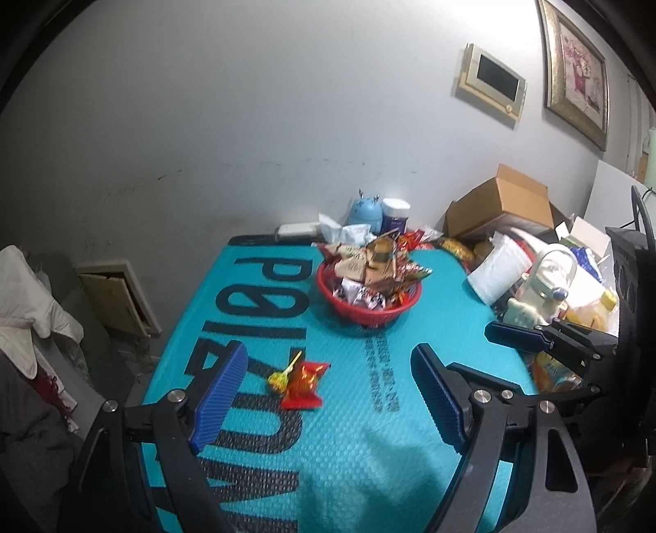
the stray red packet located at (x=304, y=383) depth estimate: 28.8 centimetres
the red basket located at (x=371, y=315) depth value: 34.9 centimetres
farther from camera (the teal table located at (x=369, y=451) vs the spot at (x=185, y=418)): the teal table located at (x=369, y=451)
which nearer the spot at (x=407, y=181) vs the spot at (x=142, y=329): the spot at (x=407, y=181)
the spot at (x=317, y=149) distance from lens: 55.9 centimetres
